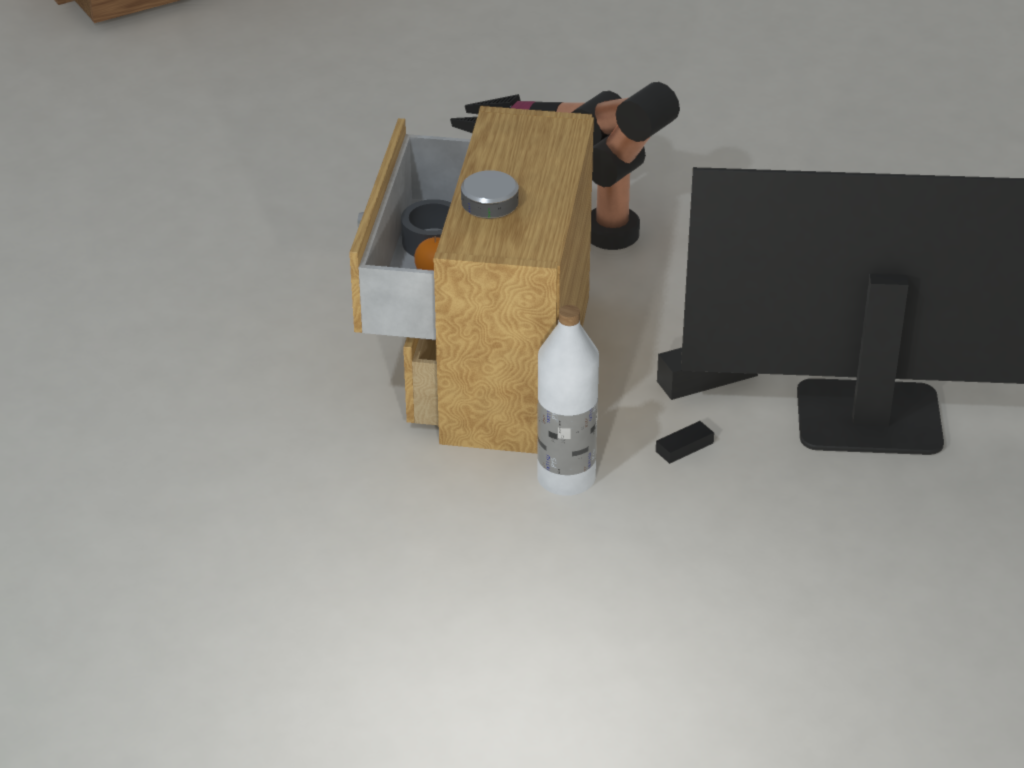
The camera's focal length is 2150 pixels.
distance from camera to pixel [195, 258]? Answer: 3.69 m.
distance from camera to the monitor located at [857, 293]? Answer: 3.20 m.
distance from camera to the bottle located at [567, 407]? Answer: 3.10 m.
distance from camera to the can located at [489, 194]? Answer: 3.15 m.
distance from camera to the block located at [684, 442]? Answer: 3.27 m.
